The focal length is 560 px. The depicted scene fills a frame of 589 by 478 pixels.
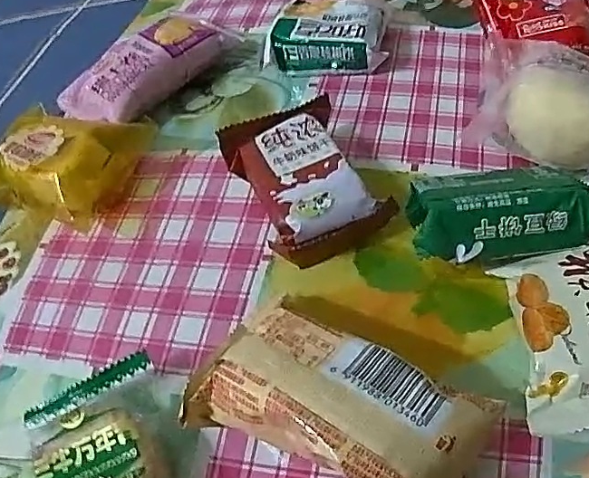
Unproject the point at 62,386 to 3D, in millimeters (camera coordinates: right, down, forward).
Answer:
(-104, 61, 227)

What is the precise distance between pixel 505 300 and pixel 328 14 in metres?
0.204

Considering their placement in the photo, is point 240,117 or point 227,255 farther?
point 240,117

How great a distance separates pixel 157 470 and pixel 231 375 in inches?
1.90

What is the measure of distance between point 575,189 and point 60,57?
0.389 metres

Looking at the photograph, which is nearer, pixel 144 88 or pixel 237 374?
pixel 237 374

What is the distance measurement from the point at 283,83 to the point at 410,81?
7.5 centimetres

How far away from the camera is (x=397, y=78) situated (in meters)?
0.315

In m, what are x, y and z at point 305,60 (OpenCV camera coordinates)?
(0.004, -0.105, 0.315)

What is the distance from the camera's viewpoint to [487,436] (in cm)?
16.2

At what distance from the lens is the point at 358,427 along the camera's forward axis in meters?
0.153

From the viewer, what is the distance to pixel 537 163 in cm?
24.6

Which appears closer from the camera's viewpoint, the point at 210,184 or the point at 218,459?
the point at 218,459

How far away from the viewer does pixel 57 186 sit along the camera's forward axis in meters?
0.256

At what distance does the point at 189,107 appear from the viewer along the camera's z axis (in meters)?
0.328

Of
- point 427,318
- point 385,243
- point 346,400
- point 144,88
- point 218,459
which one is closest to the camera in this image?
point 346,400

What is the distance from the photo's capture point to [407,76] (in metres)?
0.314

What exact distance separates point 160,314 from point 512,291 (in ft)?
0.489

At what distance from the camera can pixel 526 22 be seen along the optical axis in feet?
0.894

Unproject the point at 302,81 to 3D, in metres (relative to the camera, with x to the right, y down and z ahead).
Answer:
(0.003, -0.095, 0.326)

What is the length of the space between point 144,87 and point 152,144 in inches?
1.36

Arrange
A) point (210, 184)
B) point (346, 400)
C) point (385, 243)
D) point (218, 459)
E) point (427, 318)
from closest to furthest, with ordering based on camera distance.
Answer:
point (346, 400)
point (218, 459)
point (427, 318)
point (385, 243)
point (210, 184)

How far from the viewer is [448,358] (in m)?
0.205
